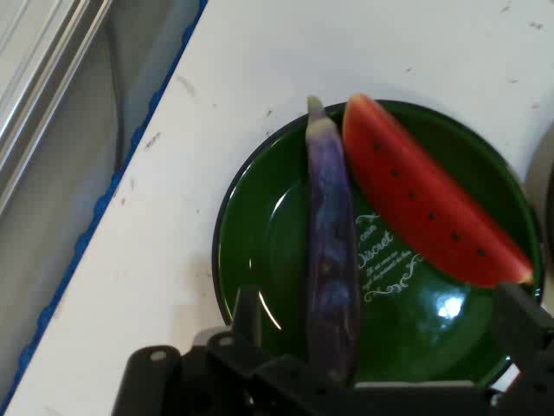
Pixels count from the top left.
[request] What's the distance to the green plate at (260, 250) from the camera position? Tell me briefly.
[reply] Around 0.405 m.
[request] Do you have the eggplant in sight?
[reply] Yes.
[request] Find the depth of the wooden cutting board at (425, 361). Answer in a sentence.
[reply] I don't see the wooden cutting board anywhere in the frame.
[request] What depth does the camera see the watermelon slice at (424, 199) at? Tell me briefly.
[reply] Close to 0.341 m.
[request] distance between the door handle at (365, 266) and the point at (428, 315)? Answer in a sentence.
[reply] I don't see the door handle anywhere in the frame.
